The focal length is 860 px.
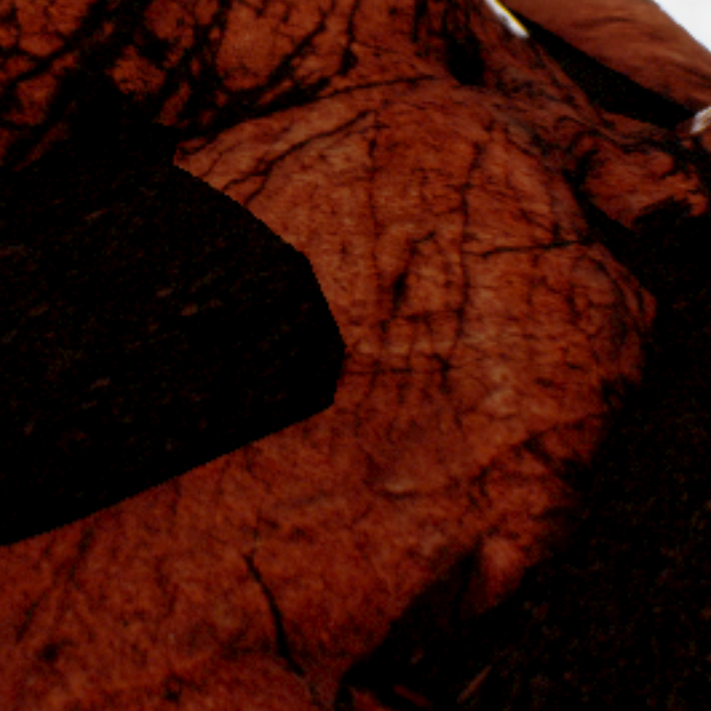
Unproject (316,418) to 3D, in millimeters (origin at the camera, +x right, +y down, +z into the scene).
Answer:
(-211, 275, 4344)

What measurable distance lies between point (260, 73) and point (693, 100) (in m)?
5.90

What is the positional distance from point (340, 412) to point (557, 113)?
366 cm

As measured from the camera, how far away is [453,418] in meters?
4.43

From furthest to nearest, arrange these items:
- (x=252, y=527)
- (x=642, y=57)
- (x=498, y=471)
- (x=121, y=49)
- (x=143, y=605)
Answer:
(x=642, y=57) > (x=121, y=49) > (x=498, y=471) > (x=252, y=527) > (x=143, y=605)

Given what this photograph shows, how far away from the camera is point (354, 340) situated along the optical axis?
4.72 meters

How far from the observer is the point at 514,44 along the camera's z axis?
7.27 m

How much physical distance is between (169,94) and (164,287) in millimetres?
1730

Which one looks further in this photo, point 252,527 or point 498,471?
point 498,471

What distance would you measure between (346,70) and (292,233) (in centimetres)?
157

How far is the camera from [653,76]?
959 centimetres

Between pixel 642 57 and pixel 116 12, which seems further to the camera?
pixel 642 57

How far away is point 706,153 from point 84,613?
5.69 m

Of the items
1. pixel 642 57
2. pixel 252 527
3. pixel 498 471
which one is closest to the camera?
pixel 252 527

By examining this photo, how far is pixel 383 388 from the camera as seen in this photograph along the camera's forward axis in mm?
4514

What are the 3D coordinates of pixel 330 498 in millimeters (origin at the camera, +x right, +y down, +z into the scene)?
(-135, 587, 3935)

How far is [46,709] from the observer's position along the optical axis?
308cm

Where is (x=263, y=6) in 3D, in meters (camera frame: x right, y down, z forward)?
(-0.66, -2.58, 5.95)

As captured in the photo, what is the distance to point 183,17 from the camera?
5.67 metres

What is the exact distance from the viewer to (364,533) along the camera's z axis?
3917 millimetres

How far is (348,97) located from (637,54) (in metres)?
5.17

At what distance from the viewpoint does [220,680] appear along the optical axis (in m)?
3.34

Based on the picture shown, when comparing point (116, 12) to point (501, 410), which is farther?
point (116, 12)
